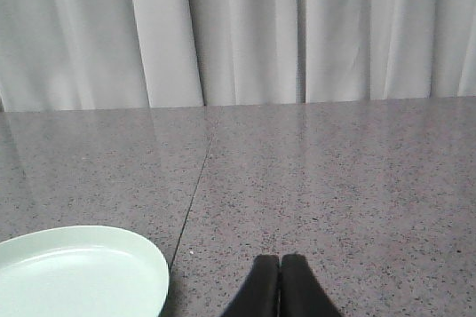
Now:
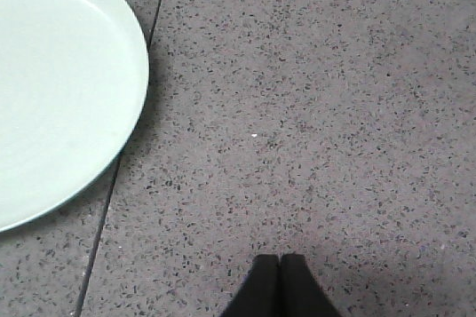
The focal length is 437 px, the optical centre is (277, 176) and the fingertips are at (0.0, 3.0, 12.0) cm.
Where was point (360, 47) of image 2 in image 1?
[334, 250]
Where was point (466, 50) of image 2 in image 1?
[418, 240]
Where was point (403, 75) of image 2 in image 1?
[373, 262]
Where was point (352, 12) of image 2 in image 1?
[322, 231]
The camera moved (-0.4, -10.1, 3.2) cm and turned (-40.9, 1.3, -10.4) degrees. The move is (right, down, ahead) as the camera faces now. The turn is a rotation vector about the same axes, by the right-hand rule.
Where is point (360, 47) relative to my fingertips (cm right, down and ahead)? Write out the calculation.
Same point in image 1: (334, 250)
Lens distortion: small
Corrected for the turn = (334, 250) rotated by (40.9, -1.3, 10.4) degrees = (347, -77)
Disparity in y = -77 - 47 = -124 px
Pixels from centre = -77 - 176 = -253 px
Depth = (focal length * move down - pixels from centre * move ahead) / disparity = (437 * (-10.1) - (-253) * 3.2) / (-124) = (-4413.7 - (-809.6)) / (-124) = -3604.1 / (-124) = 29.1 cm
Right of the camera = (x - centre x) * depth / focal length = (360 - 277) * 29.1 / 437 = 5.5 cm
Down from the camera = (y - centre y) * depth / focal length = (47 - 176) * 29.1 / 437 = -8.6 cm
Offset = (right, down, depth) - fingertips = (5.5, -8.6, 29.1) - (0.0, 3.0, 12.0) = (5.5, -11.6, 17.1) cm
Between the fingers? no
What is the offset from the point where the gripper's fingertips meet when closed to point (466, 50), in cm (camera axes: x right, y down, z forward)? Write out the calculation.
Same point in image 1: (418, 240)
Lens distortion: small
Corrected for the turn = (418, 240) rotated by (40.9, -1.3, 10.4) degrees = (443, -70)
Disparity in y = -70 - 50 = -120 px
Pixels from centre = -70 - 176 = -246 px
Depth = (focal length * move down - pixels from centre * move ahead) / disparity = (437 * (-10.1) - (-246) * 3.2) / (-120) = (-4413.7 - (-787.2)) / (-120) = -3626.5 / (-120) = 30.2 cm
Right of the camera = (x - centre x) * depth / focal length = (466 - 277) * 30.2 / 437 = 13.1 cm
Down from the camera = (y - centre y) * depth / focal length = (50 - 176) * 30.2 / 437 = -8.7 cm
Offset = (right, down, depth) - fingertips = (13.1, -8.7, 30.2) - (0.0, 3.0, 12.0) = (13.1, -11.7, 18.2) cm
Between the fingers? no
